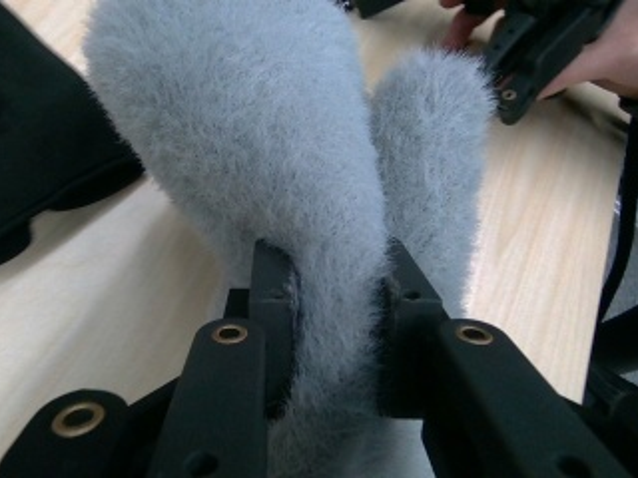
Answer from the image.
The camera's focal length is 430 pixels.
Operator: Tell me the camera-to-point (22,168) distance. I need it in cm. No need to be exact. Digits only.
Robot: 16
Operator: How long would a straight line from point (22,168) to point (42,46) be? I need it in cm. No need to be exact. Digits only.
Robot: 7
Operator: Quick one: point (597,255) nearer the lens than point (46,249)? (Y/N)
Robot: N
